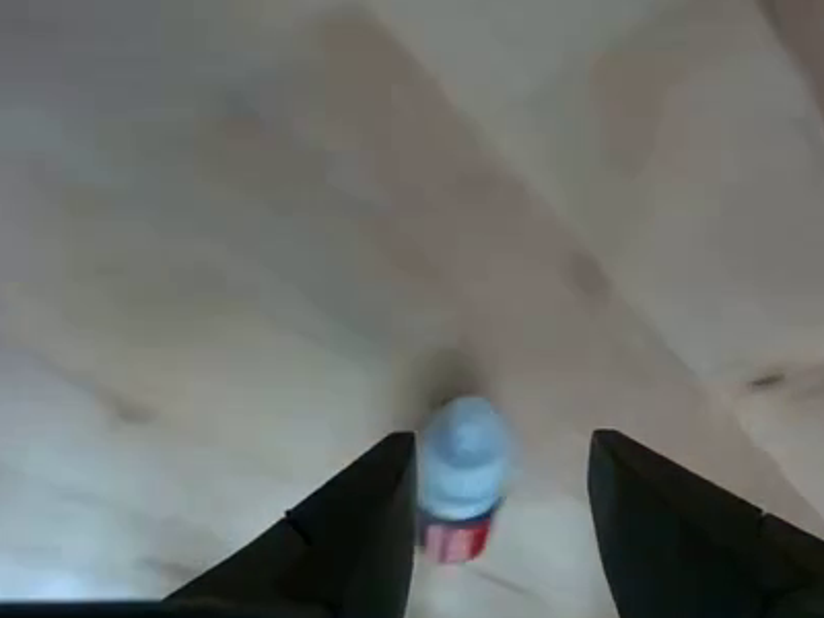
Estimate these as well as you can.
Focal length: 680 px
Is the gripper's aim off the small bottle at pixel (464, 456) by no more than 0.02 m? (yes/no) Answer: Yes.
